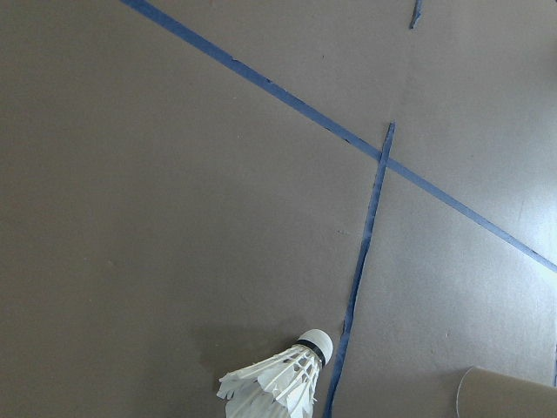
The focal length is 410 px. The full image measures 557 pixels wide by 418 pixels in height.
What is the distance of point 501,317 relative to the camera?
18.90 inches

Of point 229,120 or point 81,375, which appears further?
point 229,120

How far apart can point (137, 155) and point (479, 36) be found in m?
0.446

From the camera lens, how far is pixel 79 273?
234mm

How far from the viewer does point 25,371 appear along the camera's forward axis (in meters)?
0.216

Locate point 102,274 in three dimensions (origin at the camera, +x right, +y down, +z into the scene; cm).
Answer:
(-10.3, 3.4, 24.0)

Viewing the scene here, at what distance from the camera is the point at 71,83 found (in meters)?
0.238

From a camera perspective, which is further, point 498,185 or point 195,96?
point 498,185

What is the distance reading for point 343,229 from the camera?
1.145 feet

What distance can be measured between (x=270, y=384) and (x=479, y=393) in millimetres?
271

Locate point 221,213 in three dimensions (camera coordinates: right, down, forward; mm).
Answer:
(-40, -2, 286)

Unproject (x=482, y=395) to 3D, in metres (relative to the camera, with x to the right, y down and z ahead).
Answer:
(0.202, 0.177, 0.403)

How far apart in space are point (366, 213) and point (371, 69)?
13.6 centimetres

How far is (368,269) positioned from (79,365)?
0.774ft

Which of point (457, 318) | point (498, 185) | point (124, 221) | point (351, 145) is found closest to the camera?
point (124, 221)

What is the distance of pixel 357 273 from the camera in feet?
1.163

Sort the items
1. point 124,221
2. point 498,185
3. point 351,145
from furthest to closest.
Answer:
1. point 498,185
2. point 351,145
3. point 124,221

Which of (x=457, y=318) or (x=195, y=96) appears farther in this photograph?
(x=457, y=318)

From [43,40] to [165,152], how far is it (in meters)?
0.091

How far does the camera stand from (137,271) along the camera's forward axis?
252 mm

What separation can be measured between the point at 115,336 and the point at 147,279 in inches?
1.46

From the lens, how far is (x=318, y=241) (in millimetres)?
333

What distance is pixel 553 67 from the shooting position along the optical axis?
1.991 ft
